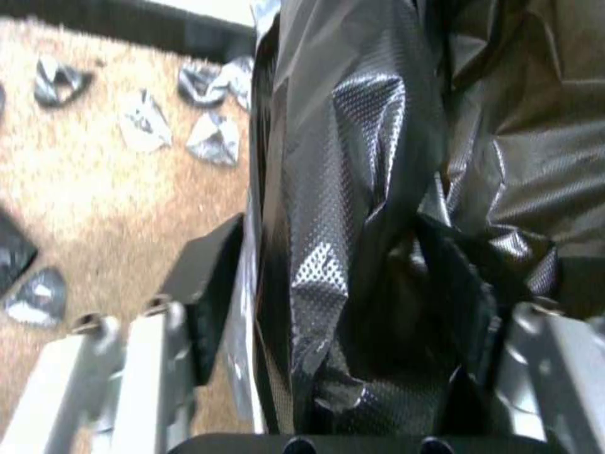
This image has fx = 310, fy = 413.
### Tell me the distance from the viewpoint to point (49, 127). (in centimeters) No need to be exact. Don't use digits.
thirty-two centimetres

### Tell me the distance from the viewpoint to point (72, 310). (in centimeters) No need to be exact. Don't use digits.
twenty-eight centimetres

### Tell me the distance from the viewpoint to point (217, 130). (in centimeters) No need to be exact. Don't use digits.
thirty-seven centimetres

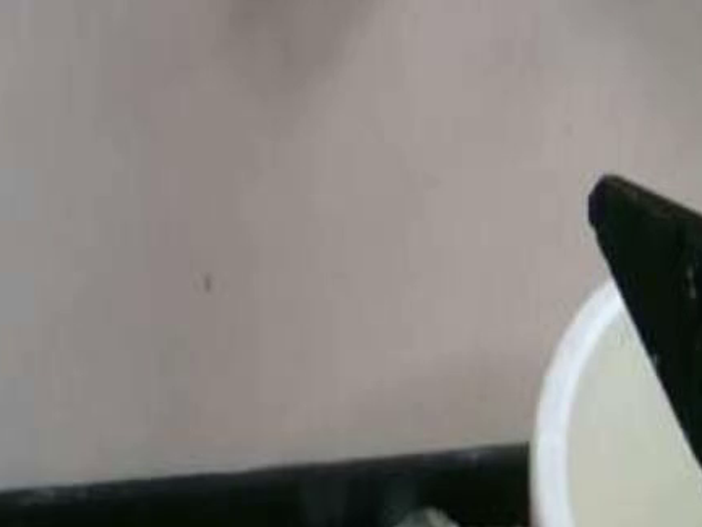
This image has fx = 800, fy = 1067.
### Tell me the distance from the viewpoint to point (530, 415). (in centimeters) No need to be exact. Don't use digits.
fifty-seven centimetres

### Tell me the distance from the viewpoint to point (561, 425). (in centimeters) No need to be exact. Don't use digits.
twenty-six centimetres

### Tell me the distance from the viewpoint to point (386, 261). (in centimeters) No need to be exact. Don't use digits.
fifty centimetres

